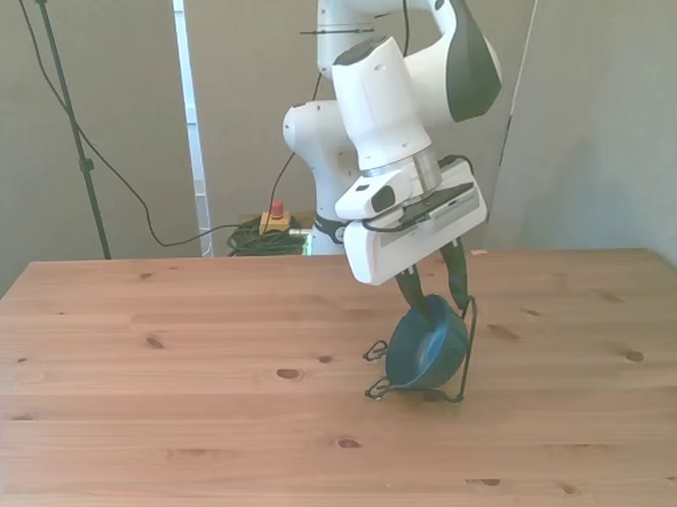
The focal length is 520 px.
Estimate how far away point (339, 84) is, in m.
0.577
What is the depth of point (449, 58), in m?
0.597
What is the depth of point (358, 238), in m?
0.596
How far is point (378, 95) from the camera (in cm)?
55.8
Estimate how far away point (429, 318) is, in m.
0.658
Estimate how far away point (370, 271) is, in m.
0.601
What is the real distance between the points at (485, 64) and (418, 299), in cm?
27.6
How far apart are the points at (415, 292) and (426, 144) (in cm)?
17.5
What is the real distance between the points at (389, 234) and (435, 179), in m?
0.080
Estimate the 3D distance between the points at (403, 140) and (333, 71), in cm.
11.2
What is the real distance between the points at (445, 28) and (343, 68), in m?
0.167
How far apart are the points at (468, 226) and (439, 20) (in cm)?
25.4
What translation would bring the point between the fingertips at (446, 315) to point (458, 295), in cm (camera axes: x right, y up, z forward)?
1.8, 2.6, 0.6
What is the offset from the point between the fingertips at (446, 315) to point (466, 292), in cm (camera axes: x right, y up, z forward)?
2.4, 3.0, -0.4
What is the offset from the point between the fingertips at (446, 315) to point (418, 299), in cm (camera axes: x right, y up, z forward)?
-4.7, 2.1, -3.7
